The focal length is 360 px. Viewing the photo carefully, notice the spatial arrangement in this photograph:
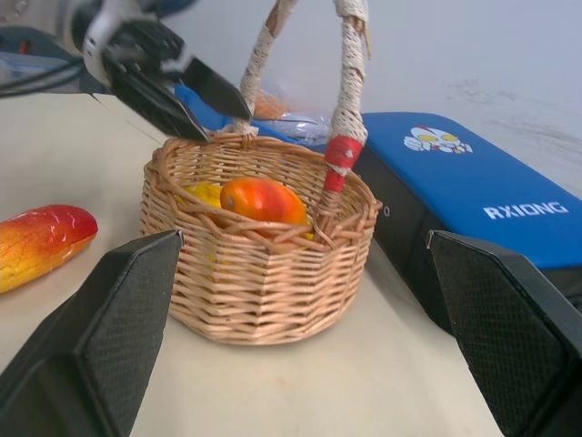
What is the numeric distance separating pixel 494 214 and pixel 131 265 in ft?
1.245

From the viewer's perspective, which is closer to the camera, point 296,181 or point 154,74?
point 154,74

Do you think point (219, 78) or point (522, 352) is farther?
point (219, 78)

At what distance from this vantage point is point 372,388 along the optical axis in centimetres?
26.7

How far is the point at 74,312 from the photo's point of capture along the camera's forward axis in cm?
6.0

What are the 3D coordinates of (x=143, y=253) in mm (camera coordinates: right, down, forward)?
(-31, 8, 76)

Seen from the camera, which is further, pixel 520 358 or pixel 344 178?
pixel 344 178

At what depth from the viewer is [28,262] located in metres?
0.244

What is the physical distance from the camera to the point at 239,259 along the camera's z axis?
0.776ft

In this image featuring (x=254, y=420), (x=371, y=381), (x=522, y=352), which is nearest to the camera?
(x=522, y=352)

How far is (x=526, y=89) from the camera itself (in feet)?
2.116

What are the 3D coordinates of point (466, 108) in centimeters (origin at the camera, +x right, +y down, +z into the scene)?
(35.6, -21.5, 70.6)

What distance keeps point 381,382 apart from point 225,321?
0.129 m

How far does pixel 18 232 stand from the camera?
247 millimetres

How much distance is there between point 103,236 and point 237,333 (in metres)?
0.172

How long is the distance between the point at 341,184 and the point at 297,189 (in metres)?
0.180

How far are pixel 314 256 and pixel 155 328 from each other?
6.67 inches

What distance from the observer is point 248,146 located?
38.6 centimetres

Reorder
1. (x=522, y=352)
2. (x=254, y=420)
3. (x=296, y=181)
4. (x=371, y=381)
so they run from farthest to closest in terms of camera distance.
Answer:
(x=296, y=181) → (x=371, y=381) → (x=254, y=420) → (x=522, y=352)

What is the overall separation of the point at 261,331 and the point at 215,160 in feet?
0.625

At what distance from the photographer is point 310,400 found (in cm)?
24.4

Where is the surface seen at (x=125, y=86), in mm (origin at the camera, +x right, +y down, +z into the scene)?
(-101, -81, 222)

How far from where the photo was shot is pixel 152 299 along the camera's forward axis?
0.079 meters
